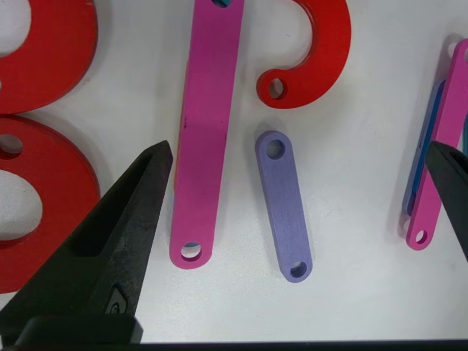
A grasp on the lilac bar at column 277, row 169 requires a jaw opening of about 1.8cm.
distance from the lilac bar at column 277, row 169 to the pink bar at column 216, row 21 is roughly 7.3cm
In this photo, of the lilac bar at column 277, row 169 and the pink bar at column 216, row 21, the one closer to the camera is the pink bar.
